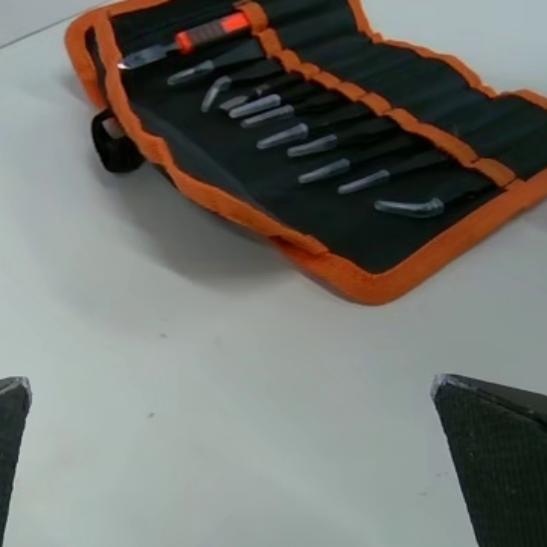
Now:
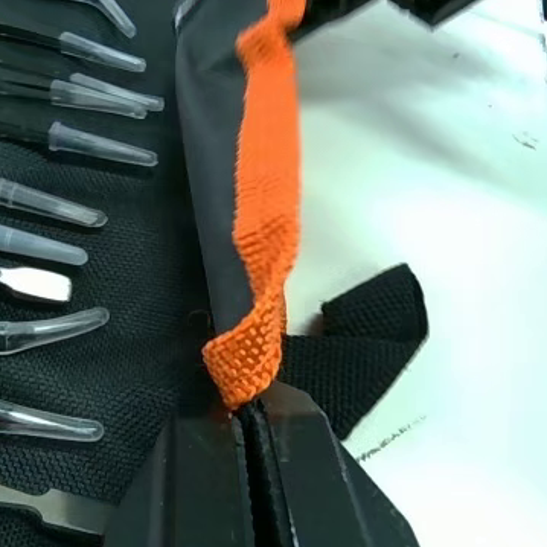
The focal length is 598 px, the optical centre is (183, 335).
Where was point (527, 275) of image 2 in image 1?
out of view
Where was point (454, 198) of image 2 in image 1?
out of view
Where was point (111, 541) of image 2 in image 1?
on the gripper
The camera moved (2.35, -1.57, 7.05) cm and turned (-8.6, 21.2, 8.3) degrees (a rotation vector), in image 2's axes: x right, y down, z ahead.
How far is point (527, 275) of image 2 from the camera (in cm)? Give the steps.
In image 1: out of view, so can't triangulate
Depth ≈ 14.9 cm
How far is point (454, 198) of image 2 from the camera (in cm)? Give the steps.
In image 1: out of view, so can't triangulate
Depth ≈ 16.1 cm
